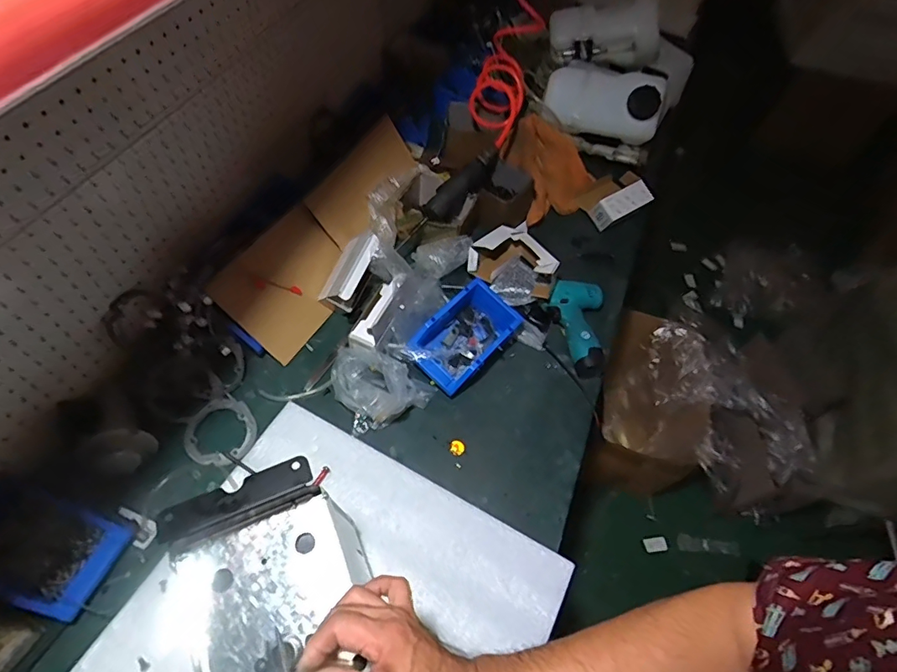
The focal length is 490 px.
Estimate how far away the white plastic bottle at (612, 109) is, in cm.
110.4
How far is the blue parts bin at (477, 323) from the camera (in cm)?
86.3
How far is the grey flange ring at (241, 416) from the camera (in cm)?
77.7
